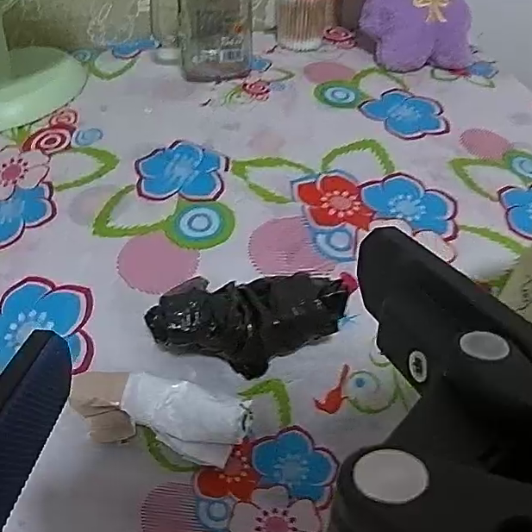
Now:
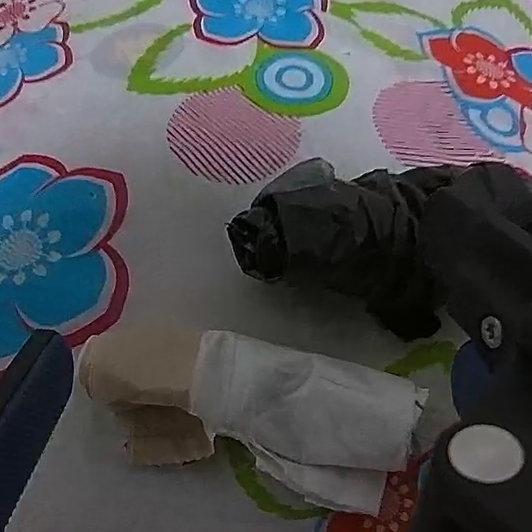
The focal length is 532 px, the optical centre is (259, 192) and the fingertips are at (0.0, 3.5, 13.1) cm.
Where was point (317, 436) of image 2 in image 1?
[190, 425]
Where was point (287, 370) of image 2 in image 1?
[172, 390]
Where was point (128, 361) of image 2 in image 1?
[91, 388]
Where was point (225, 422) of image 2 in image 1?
[140, 416]
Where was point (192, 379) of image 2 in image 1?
[122, 394]
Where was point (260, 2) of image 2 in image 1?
[183, 165]
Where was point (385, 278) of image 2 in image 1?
[231, 344]
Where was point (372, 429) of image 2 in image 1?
[220, 422]
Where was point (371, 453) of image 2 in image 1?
[220, 434]
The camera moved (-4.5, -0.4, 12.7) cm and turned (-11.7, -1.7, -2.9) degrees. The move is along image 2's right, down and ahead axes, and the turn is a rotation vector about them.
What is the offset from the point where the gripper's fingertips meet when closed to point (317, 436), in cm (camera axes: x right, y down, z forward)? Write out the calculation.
Match in image 1: (190, 425)
Lens distortion: large, but it mostly cancels out here
Corrected for the turn = (190, 425) rotated by (11.7, 1.7, 2.9) degrees = (202, 301)
Shift in y = 301 − 436 = -135 px
Pixels from centre = 301 − 192 = 109 px
Depth = (focal length × move down − pixels from centre × move ahead) ÷ shift = (532 × (-0.4) − 109 × 12.7) ÷ (-135) = (-212.8 − 1384.3) ÷ (-135) = -1597.1 ÷ (-135) = 11.8 cm
Right of the camera ≈ 1.4 cm
Down from the camera ≈ 5.9 cm
Offset = (right, down, depth) − fingertips = (1.4, 5.9, 11.8) − (0.0, 3.5, 13.1) = (1.4, 2.4, -1.3) cm
Between the fingers? no
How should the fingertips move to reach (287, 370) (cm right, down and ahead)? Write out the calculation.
Match in image 1: (172, 390)
Lens distortion: too large to triangulate
Estimated depth ≈ 13.0 cm
Right of the camera ≈ 0.7 cm
Down from the camera ≈ 4.5 cm
Offset = (right, down, depth) − fingertips = (0.7, 4.5, 13.0) − (0.0, 3.5, 13.1) = (0.7, 1.0, -0.1) cm
Between the fingers? yes
